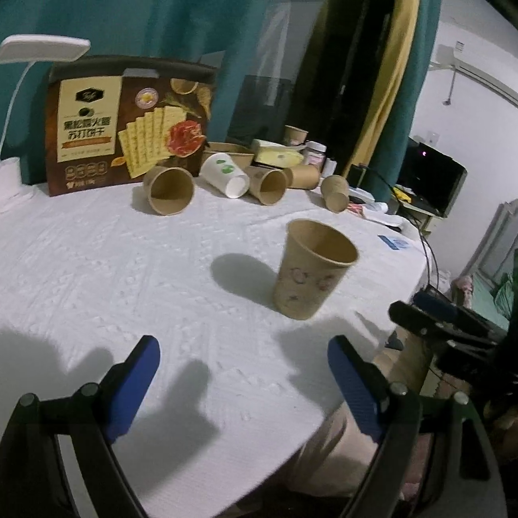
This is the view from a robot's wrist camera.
<question>If the image's left-right axis were kept as is, which side of the white cup at 220,171 would the brown cup at 304,261 be on: left or right?</question>
<answer>right</answer>
<question>Viewed from the camera, which direction does the brown cup at 304,261 move if it trades places with the white cup at 220,171: left or right?</question>
<answer>left</answer>
<question>Leaving out the nearer of the white cup at 220,171 and the brown cup at 304,261 to the camera, is the brown cup at 304,261 the one left?</question>
<answer>no</answer>
<question>To get the brown cup at 304,261 sharp after focusing on the white cup at 220,171, would the focus have to move farther out?</question>
<answer>no</answer>
